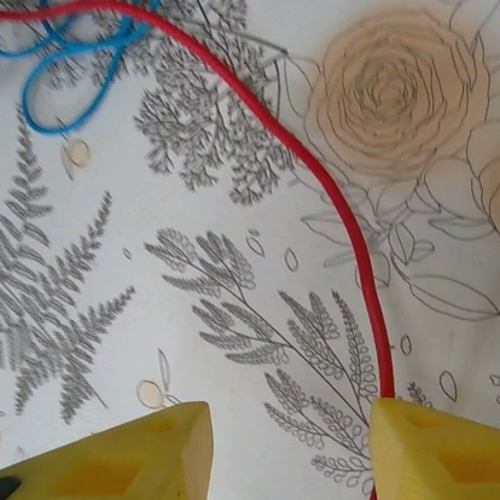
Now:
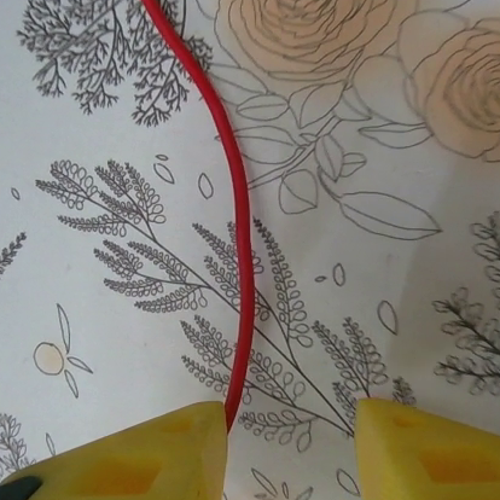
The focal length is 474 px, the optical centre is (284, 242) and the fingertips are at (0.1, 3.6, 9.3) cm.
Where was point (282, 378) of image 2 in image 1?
[352, 430]
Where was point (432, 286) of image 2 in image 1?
[490, 362]
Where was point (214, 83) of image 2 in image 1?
[302, 172]
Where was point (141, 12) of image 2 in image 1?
[241, 108]
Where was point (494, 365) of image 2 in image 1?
out of view
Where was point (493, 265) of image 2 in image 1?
out of view
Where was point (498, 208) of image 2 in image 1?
out of view
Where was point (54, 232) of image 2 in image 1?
[159, 288]
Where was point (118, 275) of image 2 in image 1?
[212, 330]
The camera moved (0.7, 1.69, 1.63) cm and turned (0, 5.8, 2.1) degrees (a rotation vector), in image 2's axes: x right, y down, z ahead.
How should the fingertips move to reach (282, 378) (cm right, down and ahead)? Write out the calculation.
Match in image 1: (352, 430)
Lens distortion: small
With the camera's turn undone = (352, 430) rotated by (0, -5.8, -2.1) degrees = (310, 426)
Shift in y = 426 - 378 = 48 px
Pixels from centre = 426 - 242 = 184 px
Depth = (focal length * move down - pixels from centre * move ahead) / shift = (474 * 1.69 - 184 * 1.63) / 48 = (801.06 - 299.92) / 48 = 501.14 / 48 = 10.4 cm
Right of the camera = (x - centre x) * depth / focal length = (282 - 284) * 10.4 / 474 = 0.0 cm
Down from the camera = (y - centre y) * depth / focal length = (378 - 242) * 10.4 / 474 = 3.0 cm
From the fingertips = (right, down, depth) - fingertips = (0.0, 3.0, 10.4) - (0.1, 3.6, 9.3) = (-0.1, -0.6, 1.1) cm
Between the fingers? maybe
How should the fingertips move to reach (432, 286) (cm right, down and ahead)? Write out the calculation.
Match in image 1: (490, 362)
Lens distortion: small
With the camera's turn undone = (490, 362) rotated by (0, -5.8, -2.1) degrees = (439, 351)
Shift in y = 351 - 286 = 65 px
Pixels from centre = 351 - 242 = 109 px
Depth = (focal length * move down - pixels from centre * move ahead) / shift = (474 * 1.69 - 109 * 1.63) / 65 = (801.06 - 177.67) / 65 = 623.39 / 65 = 9.6 cm
Right of the camera = (x - centre x) * depth / focal length = (432 - 284) * 9.6 / 474 = 3.0 cm
Down from the camera = (y - centre y) * depth / focal length = (286 - 242) * 9.6 / 474 = 0.9 cm
From the fingertips = (right, down, depth) - fingertips = (3.0, 0.9, 9.6) - (0.1, 3.6, 9.3) = (2.9, -2.7, 0.3) cm
Between the fingers? no
